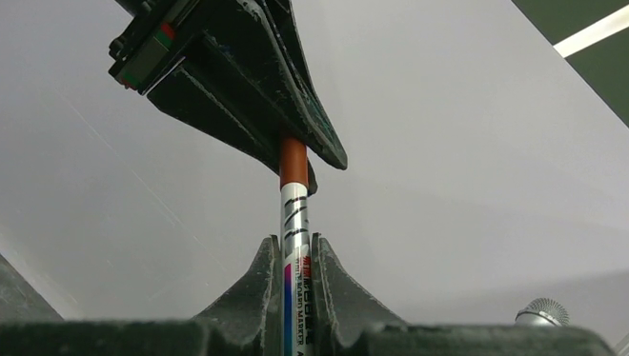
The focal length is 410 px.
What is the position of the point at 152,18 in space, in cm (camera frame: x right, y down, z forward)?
(-6.0, -5.9, 15.3)

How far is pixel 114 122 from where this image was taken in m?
0.688

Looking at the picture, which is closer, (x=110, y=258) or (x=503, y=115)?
(x=110, y=258)

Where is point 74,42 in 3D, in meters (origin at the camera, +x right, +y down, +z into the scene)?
(-0.403, -0.228, 0.689)

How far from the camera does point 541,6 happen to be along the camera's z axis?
0.741m

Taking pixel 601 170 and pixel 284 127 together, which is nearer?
pixel 284 127

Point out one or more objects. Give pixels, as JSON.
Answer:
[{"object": "marker", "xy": [294, 285]}]

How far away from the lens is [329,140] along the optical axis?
6.93 inches

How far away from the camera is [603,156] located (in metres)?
0.732

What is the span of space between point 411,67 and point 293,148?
0.602 metres

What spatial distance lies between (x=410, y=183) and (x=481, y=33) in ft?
0.938

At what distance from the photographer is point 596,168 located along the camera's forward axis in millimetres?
730

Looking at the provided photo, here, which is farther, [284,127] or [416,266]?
[416,266]

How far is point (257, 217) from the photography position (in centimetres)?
70.1

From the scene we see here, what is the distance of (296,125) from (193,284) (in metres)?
0.586

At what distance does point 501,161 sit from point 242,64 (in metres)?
0.665

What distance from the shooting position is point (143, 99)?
693mm

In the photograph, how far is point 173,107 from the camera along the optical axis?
0.168 m
